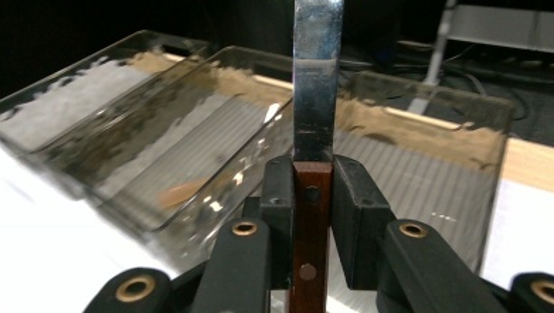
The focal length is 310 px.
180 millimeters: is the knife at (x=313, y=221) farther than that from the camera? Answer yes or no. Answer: No.
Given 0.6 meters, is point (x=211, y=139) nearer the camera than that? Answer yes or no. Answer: Yes.
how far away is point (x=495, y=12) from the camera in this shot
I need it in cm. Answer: Close to 143 centimeters.
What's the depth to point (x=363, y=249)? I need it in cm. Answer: The camera is 7 centimeters from point (x=363, y=249).
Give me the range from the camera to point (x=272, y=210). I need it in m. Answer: 0.07 meters, roughly.
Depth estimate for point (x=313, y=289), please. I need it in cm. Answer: Roughly 9 centimeters from the viewpoint.
